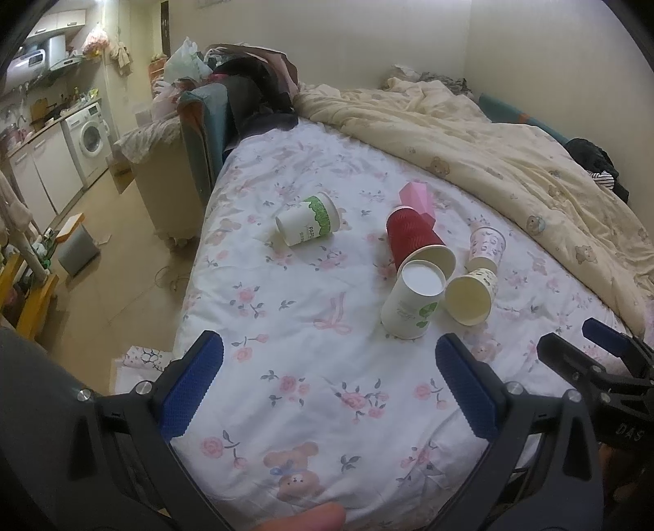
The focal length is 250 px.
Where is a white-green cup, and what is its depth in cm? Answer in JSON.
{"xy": [309, 219], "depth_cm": 36.6}
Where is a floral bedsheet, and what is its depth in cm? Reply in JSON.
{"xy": [311, 327], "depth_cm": 29.6}
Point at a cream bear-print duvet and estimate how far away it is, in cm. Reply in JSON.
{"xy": [511, 155], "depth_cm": 64.1}
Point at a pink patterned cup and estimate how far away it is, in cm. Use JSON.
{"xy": [487, 247], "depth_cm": 35.1}
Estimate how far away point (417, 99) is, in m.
1.069
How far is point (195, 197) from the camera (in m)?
0.788
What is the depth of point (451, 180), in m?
0.567
